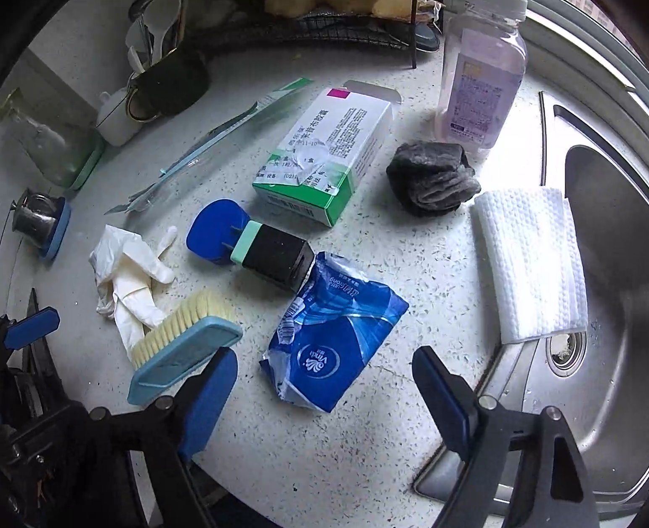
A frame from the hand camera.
The image puts the grey wad near [432, 178] at a depth of 12.0 cm.
The spot at [177, 95] has a depth from the camera of 22.9 cm.
The folded white cloth near [529, 263] has a depth from the camera of 11.3 cm.
Comparing the blue tissue pack near [336, 339] with the spot at [234, 221], the nearer to the camera is the blue tissue pack near [336, 339].
The distance from the camera to the spot at [165, 388] comes out to 14.7 cm.
